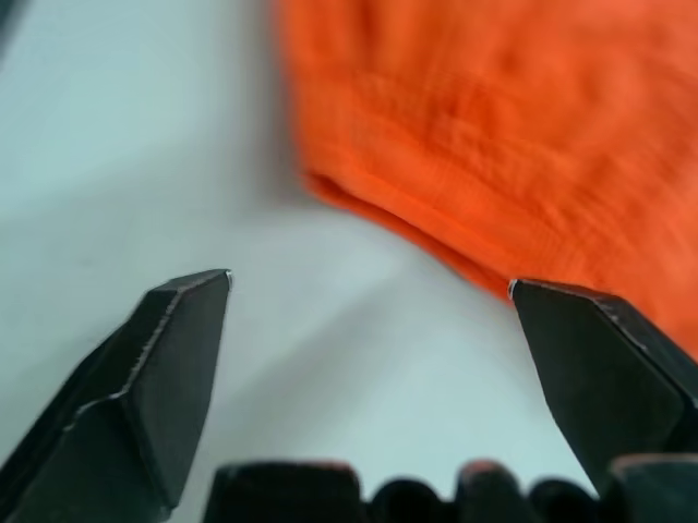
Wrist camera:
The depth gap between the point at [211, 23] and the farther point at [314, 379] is two centimetres.
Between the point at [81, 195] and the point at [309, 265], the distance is seven centimetres.
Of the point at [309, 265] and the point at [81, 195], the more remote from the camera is the point at [309, 265].
